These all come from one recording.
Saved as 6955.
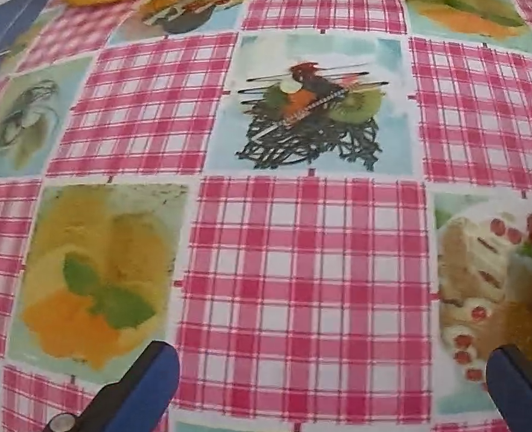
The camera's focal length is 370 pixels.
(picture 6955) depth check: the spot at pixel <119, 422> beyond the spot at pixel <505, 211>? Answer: no
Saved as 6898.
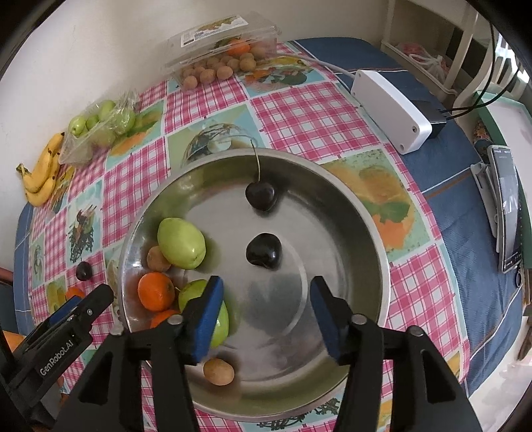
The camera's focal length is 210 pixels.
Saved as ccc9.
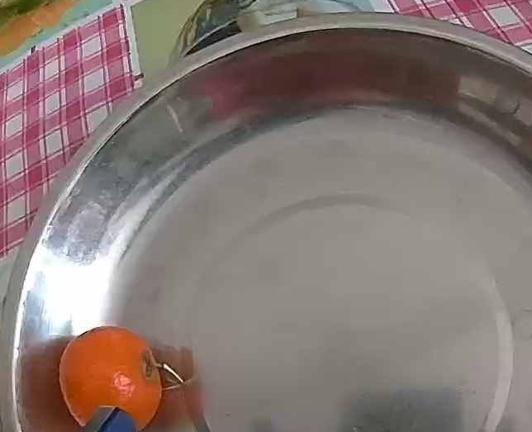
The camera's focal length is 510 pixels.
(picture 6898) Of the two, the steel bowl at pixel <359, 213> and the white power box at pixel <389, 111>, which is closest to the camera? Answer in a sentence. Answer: The closer one is the steel bowl.
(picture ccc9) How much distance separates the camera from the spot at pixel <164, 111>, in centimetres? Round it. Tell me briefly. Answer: Roughly 18 cm.
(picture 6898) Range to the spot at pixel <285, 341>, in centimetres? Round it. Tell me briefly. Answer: Around 15 cm.
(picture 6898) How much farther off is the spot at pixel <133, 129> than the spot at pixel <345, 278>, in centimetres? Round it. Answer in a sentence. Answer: The spot at pixel <133, 129> is 10 cm farther back.
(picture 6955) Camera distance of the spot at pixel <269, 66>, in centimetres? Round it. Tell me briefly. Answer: 23 cm.
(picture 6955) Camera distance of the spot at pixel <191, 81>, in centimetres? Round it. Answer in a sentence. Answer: The camera is 24 cm from the spot at pixel <191, 81>.
